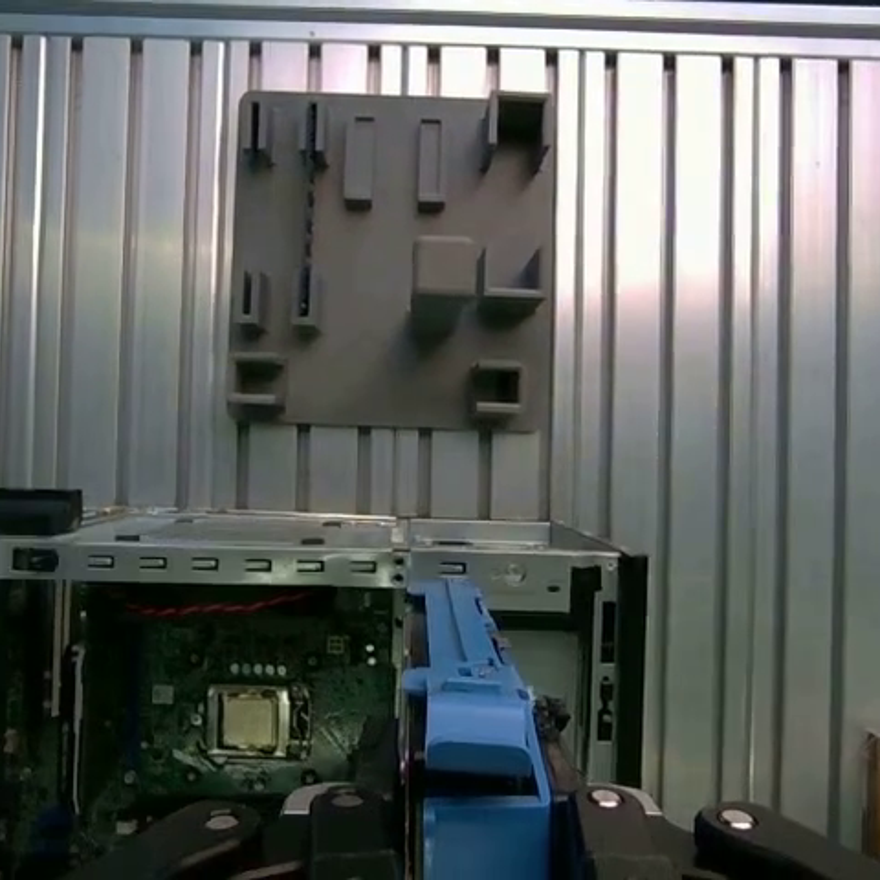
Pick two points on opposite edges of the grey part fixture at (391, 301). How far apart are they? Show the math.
Real size ≈ 21.3 cm
Edge pixels: (389, 425), (395, 97)
Size in pixels = √((395 - 389)² + (425 - 97)²) = 328 px
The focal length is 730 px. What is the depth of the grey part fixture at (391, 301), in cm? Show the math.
Distance = focal length × real size / size in pixels = 730 × 21.3 / 328 = 47.4 cm
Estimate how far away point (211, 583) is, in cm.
31.2
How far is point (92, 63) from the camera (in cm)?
47.6
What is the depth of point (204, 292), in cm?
47.5
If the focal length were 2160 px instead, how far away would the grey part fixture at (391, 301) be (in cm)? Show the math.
Distance = focal length × real size / size in pixels = 2160 × 21.3 / 328 = 140.3 cm
